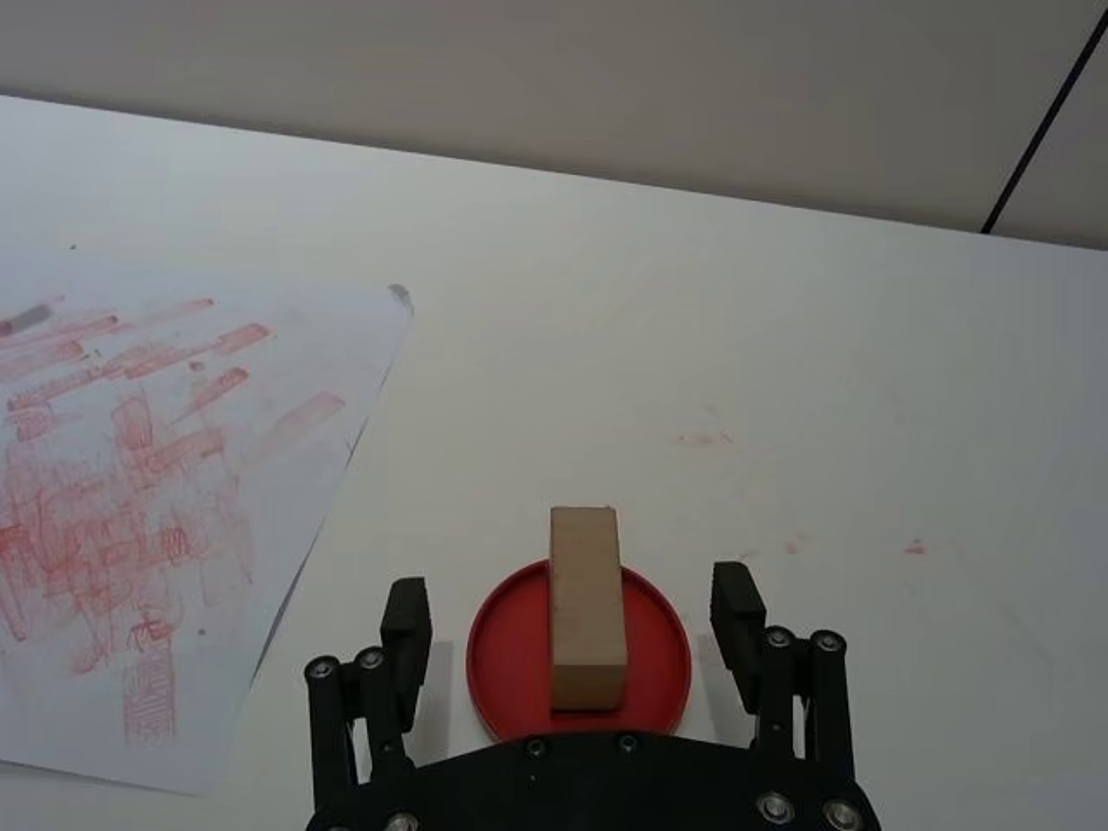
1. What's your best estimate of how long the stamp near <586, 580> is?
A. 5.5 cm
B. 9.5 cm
A
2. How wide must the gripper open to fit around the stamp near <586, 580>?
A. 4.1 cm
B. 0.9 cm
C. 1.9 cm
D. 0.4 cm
C
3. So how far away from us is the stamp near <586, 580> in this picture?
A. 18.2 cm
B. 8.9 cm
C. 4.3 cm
A
